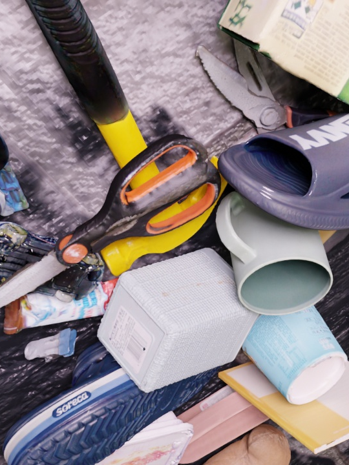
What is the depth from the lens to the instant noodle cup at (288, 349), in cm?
66.3
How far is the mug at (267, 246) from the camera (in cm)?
52.7
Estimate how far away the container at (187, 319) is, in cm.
53.9
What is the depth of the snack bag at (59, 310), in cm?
52.1
